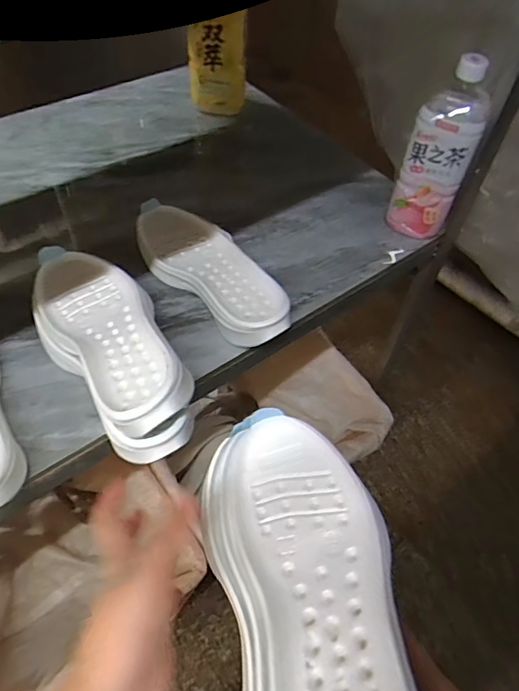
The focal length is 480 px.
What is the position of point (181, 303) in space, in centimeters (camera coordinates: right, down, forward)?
(-9.7, -5.2, 60.2)

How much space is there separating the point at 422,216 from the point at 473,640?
3.738 feet

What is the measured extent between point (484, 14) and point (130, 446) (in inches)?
25.30

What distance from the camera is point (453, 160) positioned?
592mm

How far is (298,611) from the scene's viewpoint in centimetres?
30.7

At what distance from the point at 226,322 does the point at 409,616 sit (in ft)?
3.44

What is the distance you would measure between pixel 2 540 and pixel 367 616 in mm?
1080

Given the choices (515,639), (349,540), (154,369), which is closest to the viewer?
(349,540)

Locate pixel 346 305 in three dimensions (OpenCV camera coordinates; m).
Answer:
(0.337, -0.156, 1.874)

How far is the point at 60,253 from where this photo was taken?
546mm

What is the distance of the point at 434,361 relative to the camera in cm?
177.0

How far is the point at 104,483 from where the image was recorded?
1.19 metres

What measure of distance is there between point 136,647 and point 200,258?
0.46 metres

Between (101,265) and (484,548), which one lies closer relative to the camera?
(101,265)

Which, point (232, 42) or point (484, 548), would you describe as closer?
point (232, 42)

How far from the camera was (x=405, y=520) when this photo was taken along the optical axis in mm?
1421

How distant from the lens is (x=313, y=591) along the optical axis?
1.037 ft

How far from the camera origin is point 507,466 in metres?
1.59

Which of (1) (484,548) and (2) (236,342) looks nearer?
(2) (236,342)

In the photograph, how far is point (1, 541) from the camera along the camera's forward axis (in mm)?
1103

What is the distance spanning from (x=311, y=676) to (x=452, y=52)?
71.4 centimetres

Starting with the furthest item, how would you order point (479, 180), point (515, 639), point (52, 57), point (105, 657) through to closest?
point (52, 57) → point (515, 639) → point (479, 180) → point (105, 657)

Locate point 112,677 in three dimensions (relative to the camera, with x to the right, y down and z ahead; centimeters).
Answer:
(-7.6, 17.3, 25.2)
